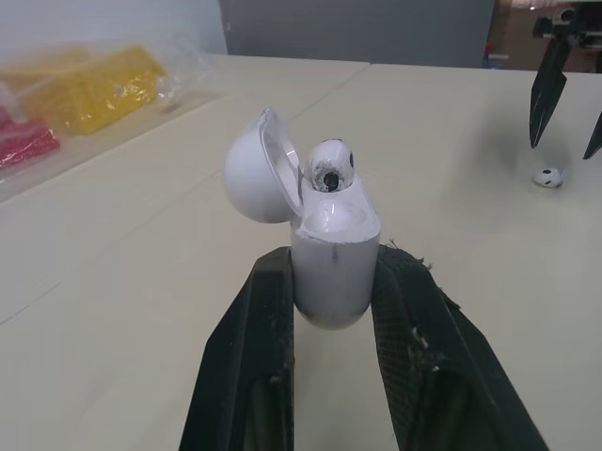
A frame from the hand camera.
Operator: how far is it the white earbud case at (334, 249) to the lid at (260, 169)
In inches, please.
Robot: 0.9 inches
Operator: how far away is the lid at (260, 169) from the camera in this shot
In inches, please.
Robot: 3.0 inches
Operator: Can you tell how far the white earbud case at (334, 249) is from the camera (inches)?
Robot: 3.0 inches
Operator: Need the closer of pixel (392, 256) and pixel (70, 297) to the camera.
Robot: pixel (392, 256)
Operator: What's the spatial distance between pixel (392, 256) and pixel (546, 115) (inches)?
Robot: 10.7 inches
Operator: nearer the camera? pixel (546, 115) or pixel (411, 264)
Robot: pixel (411, 264)
